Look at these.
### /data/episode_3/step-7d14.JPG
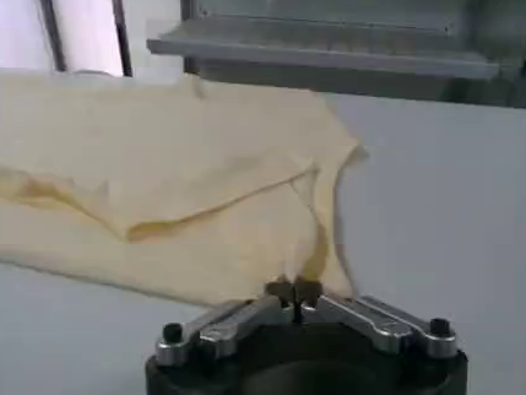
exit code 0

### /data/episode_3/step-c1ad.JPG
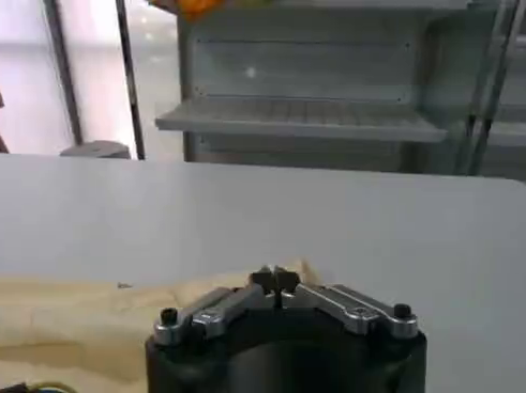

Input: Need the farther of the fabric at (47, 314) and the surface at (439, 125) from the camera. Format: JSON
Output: {"value": "surface at (439, 125)"}
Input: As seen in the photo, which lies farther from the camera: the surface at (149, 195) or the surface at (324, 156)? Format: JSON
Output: {"value": "surface at (324, 156)"}
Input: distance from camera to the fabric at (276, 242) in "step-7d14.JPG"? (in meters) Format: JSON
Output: {"value_m": 0.267}
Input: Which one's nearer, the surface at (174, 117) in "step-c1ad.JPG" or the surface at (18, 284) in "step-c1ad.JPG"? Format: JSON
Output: {"value": "surface at (18, 284) in \"step-c1ad.JPG\""}
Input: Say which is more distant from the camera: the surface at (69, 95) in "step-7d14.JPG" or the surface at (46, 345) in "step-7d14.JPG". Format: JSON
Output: {"value": "surface at (69, 95) in \"step-7d14.JPG\""}
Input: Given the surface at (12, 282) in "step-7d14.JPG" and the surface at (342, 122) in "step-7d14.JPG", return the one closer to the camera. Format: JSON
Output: {"value": "surface at (12, 282) in \"step-7d14.JPG\""}
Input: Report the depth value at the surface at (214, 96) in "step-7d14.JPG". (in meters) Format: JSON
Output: {"value_m": 0.509}
